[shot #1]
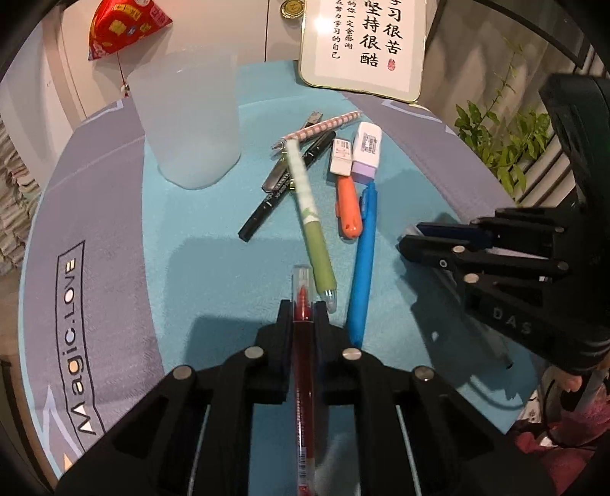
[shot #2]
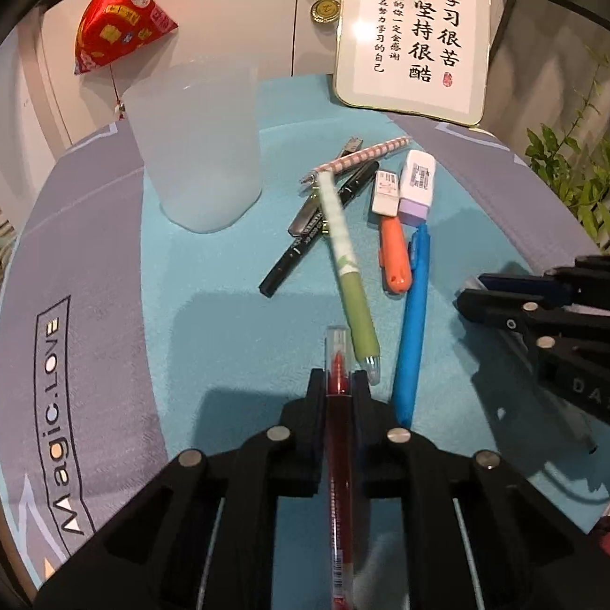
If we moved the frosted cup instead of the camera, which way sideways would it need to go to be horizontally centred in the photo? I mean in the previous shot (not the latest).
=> right
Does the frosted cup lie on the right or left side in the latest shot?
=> left
